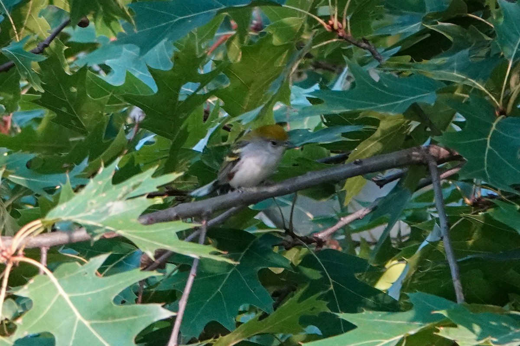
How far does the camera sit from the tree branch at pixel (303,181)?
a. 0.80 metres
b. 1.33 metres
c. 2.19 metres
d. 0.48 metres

a.

